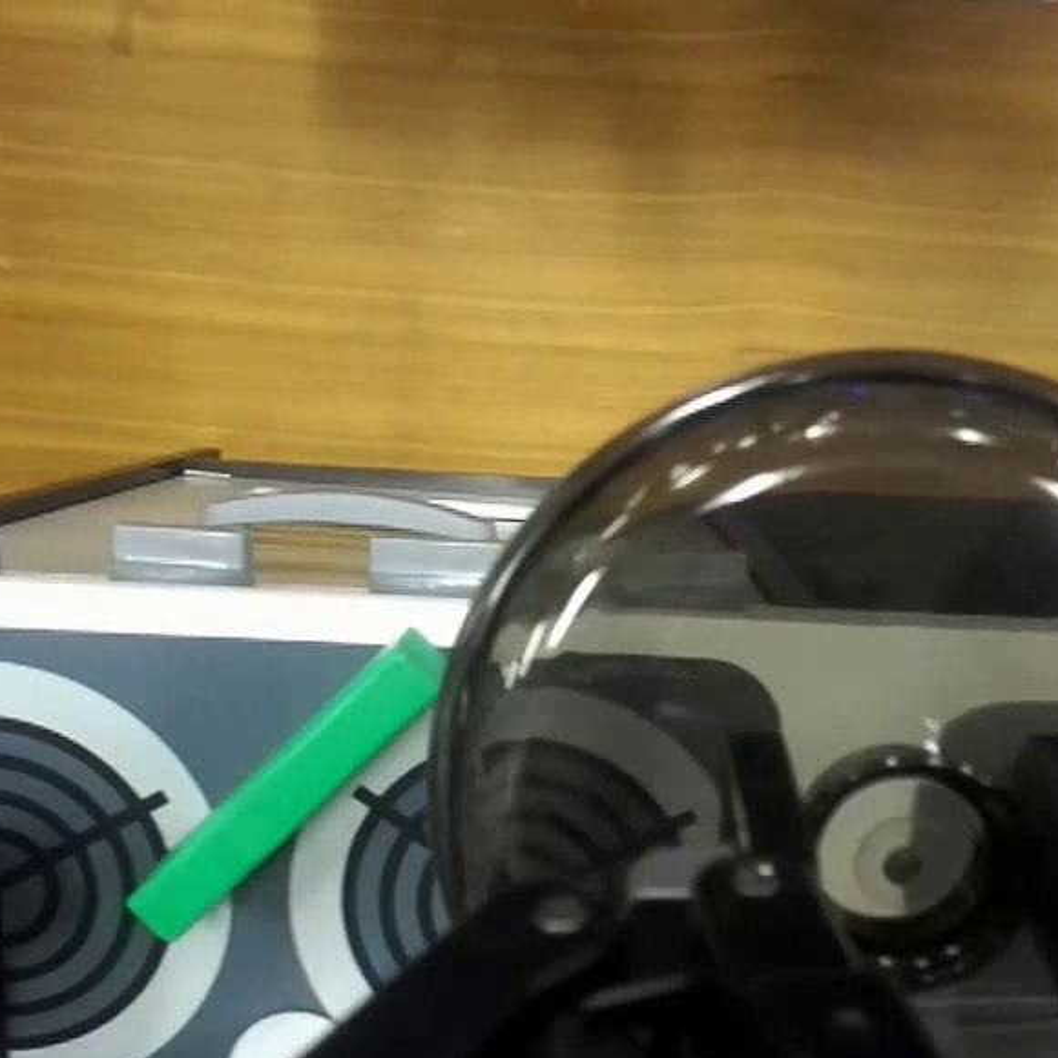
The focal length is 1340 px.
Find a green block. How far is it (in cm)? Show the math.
Pixel: (383, 699)
Edge pixels: (147, 924), (435, 649)
Apparent size = √((435 − 147)² + (924 − 649)²) = 398 px
Actual size ≈ 9.4 cm
Depth = focal length × actual size / apparent size = 1340 × 9.4 / 398 = 31.6 cm
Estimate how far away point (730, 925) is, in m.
0.120
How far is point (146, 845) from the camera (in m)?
0.343
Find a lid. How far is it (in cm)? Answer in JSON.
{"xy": [878, 568], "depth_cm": 17.8}
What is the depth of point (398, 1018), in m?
0.105
